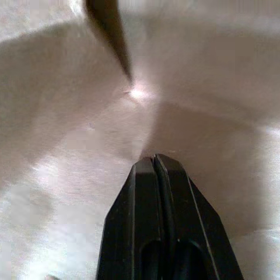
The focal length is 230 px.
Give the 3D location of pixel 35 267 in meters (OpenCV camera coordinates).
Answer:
(-0.045, 0.055, 0.098)

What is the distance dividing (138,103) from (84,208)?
2.01 inches

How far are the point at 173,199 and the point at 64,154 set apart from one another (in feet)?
0.188

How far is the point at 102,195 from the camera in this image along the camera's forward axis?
0.096m

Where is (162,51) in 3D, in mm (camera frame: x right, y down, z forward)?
(8, -32, 82)

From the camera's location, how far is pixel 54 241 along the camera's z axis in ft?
0.322

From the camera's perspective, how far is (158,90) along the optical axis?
0.097m

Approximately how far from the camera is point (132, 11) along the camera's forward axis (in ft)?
0.240

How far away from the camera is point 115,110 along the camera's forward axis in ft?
0.336

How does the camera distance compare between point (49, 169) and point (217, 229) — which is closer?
point (217, 229)

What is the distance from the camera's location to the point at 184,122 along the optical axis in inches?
3.81

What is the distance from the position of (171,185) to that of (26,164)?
0.066 meters

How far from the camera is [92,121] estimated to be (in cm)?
10.2

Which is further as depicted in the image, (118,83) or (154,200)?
(118,83)

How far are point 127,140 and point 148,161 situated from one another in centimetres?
1.9

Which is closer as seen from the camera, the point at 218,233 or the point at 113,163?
the point at 218,233

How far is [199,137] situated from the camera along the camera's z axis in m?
0.094
